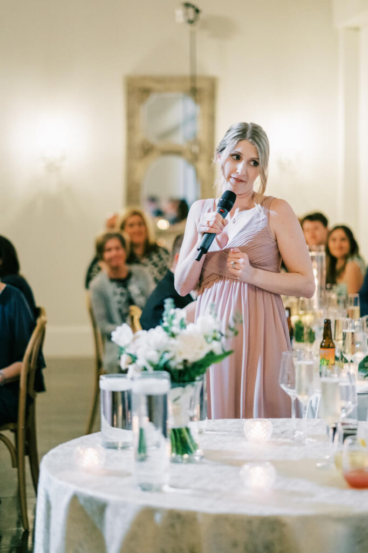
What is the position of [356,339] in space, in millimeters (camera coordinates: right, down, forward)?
(650, 239, 2711)

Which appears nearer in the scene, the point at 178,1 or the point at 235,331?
the point at 235,331

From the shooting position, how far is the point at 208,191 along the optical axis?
31.9 feet

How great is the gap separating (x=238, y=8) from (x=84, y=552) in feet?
30.6

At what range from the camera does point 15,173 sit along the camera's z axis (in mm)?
9648

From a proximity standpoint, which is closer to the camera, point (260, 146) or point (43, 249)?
point (260, 146)

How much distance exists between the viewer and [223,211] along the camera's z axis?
2.29 meters

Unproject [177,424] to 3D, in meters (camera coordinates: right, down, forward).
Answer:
(-0.01, 0.34, 1.65)

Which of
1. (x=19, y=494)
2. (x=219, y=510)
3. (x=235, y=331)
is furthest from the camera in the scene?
(x=19, y=494)

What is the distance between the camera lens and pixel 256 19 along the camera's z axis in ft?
32.0

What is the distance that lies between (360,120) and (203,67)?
7.33 ft

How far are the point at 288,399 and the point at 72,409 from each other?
12.4 ft

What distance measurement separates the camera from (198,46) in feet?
32.1

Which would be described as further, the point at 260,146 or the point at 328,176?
the point at 328,176

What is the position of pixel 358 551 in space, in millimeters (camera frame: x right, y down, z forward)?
(328, 515, 1350)

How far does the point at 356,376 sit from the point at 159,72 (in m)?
7.85

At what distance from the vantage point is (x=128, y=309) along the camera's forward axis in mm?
5363

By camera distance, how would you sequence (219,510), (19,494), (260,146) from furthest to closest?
(19,494) > (260,146) > (219,510)

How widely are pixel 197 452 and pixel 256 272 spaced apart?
86 centimetres

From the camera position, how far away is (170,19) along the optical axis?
384 inches

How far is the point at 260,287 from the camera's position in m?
2.41

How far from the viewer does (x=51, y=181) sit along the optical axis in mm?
9656

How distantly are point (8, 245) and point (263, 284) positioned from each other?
73.3 inches
